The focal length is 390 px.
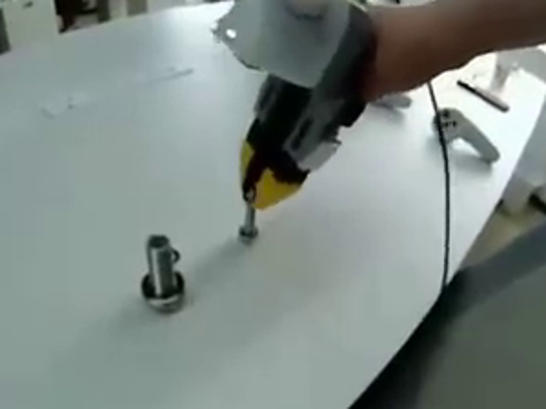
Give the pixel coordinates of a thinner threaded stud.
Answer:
[250, 215]

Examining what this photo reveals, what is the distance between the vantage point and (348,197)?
457 millimetres

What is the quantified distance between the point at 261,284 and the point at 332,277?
0.069 meters

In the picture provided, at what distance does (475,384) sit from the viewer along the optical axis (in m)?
0.276

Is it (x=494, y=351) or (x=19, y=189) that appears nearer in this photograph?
(x=494, y=351)

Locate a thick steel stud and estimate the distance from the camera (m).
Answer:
(162, 268), 0.275 m

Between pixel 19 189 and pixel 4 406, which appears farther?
pixel 19 189

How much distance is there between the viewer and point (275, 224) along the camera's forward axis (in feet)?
1.314

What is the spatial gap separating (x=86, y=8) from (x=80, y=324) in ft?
13.306

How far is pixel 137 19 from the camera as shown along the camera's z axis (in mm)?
1125

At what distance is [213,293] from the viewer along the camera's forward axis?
321 millimetres

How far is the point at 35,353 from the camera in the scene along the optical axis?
24.6 cm

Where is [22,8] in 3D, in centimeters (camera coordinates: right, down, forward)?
(-173.1, -159.9, 219.7)

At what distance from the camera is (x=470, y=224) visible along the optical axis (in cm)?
45.8

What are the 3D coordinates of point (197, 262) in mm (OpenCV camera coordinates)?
(-69, 53, 346)

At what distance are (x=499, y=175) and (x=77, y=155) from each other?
2.159 ft

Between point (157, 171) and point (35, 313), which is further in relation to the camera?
point (157, 171)

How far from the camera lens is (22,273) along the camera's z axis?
305 mm

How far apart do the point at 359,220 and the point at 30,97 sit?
626mm
